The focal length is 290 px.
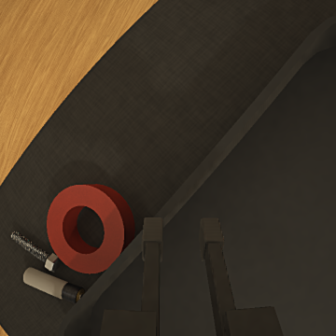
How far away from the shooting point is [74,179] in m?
0.202

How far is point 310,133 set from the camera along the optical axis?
0.532 feet

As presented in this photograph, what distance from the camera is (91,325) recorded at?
0.635 feet

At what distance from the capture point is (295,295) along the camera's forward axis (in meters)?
0.160

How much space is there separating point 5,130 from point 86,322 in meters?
1.481

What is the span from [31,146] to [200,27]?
0.157 m

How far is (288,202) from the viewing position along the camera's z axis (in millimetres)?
164

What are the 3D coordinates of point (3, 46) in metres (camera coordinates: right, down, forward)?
(-0.978, -0.722, 1.426)

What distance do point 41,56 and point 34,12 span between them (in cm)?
32.5

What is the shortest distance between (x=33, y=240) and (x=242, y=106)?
0.610ft

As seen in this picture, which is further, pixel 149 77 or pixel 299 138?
pixel 149 77

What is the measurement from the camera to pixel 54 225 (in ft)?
0.604

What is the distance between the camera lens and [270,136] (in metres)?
0.168

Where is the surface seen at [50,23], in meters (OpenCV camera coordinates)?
(-0.639, -0.783, 1.344)

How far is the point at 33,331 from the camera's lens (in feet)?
0.692

